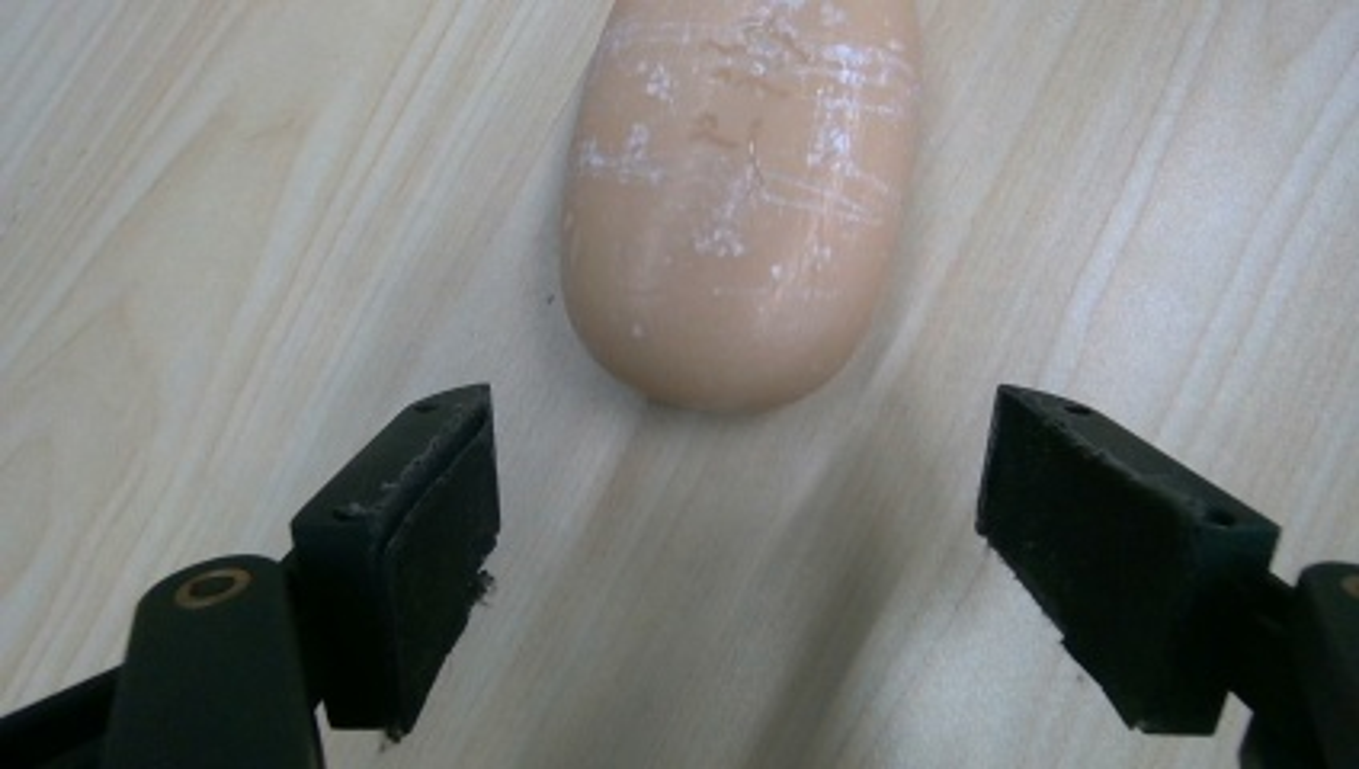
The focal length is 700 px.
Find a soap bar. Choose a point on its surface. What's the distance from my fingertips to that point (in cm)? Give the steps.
Where the fingertips would meet: pixel (739, 431), depth ≈ 11.4 cm
Soap bar: pixel (738, 193), depth ≈ 10.8 cm
Forward = object depth − fingertip depth = 10.8 − 11.4 = -0.6 cm
Right of the fingertips ≈ 0.0 cm
Down from the fingertips ≈ -3.7 cm
Total distance = √(forward² + right² + down²) = √((-0.6)² + 0.0² + (-3.7)²) = 3.7 cm
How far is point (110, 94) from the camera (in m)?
0.152
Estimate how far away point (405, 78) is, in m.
0.147
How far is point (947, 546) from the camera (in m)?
0.127
